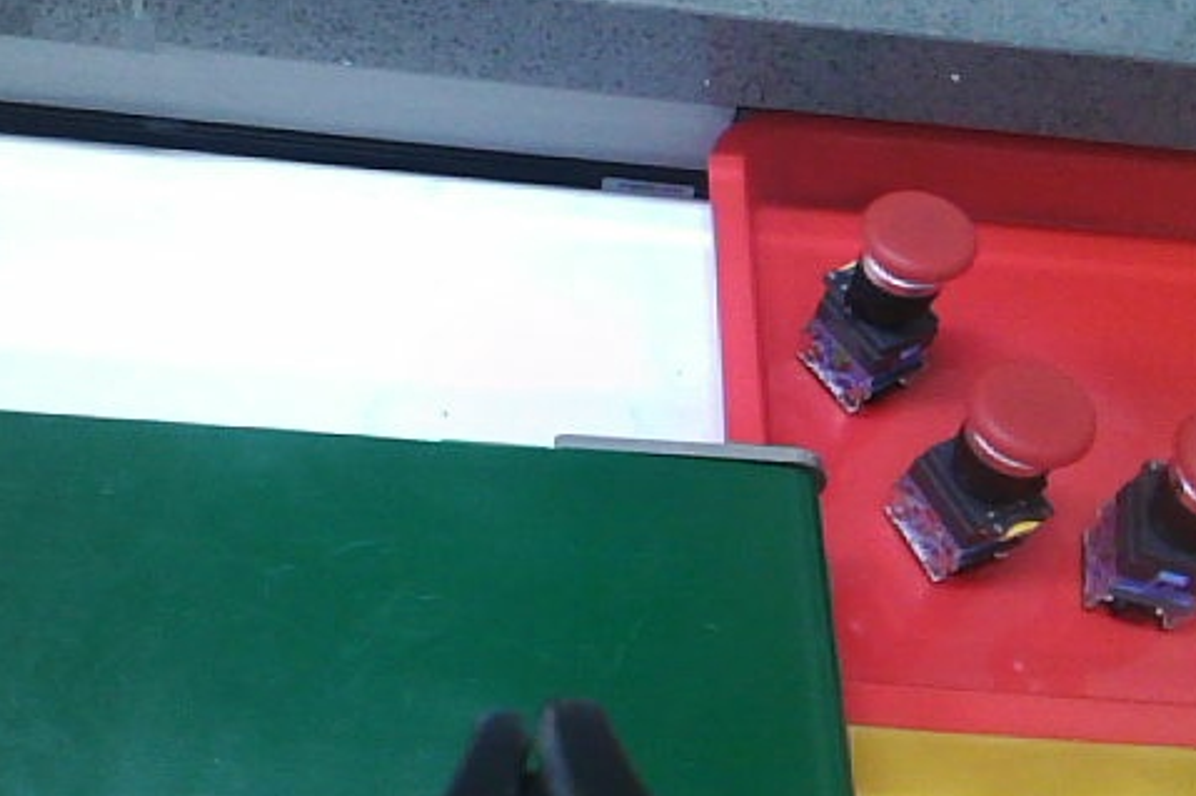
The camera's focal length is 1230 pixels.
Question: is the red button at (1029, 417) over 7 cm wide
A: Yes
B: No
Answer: B: No

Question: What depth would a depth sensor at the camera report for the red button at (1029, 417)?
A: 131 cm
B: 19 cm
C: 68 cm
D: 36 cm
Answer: D: 36 cm

